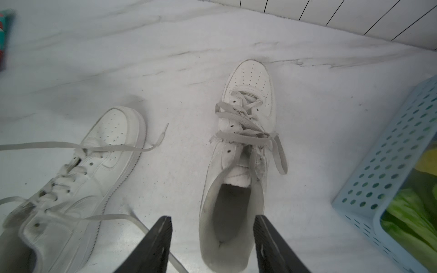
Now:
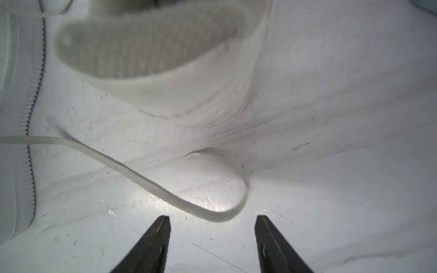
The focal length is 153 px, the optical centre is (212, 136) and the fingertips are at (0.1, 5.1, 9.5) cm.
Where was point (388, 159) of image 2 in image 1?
out of view
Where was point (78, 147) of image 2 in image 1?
[137, 223]
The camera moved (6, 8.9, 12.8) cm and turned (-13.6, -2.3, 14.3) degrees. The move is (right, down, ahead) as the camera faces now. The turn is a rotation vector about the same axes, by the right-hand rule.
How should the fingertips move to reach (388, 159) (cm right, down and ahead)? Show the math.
In image 1: out of view, so can't triangulate
Estimated depth ≈ 12.8 cm
Right of the camera ≈ 14.9 cm
Down from the camera ≈ 1.8 cm
From the fingertips = (right, down, depth) - fingertips = (14.9, 1.8, 12.8) - (0.1, 5.1, 9.5) = (14.8, -3.3, 3.3) cm
If I closed now, would that point be between the fingertips? no
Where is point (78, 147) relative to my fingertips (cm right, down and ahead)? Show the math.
In image 1: (137, 223)
Lens distortion: small
With the camera's turn undone = (137, 223) rotated by (13.6, 2.3, -14.3) degrees = (168, 192)
Parallax in x = 168 - 78 = 90 px
Pixels from centre = 168 - 212 = -44 px
Depth = (focal length * move right - pixels from centre * move ahead) / parallax = (153 * 6 - (-44) * 12.8) / 90 = (918 - (-563.2)) / 90 = 1481.2 / 90 = 16.5 cm
Right of the camera = (x - centre x) * depth / focal length = (78 - 212) * 16.5 / 153 = -14.5 cm
Down from the camera = (y - centre y) * depth / focal length = (147 - 136) * 16.5 / 153 = 1.2 cm
From the fingertips = (right, down, depth) - fingertips = (-14.5, 1.2, 16.5) - (0.1, 5.1, 9.5) = (-14.6, -3.9, 7.0) cm
If I closed now, would that point be between the fingertips? no
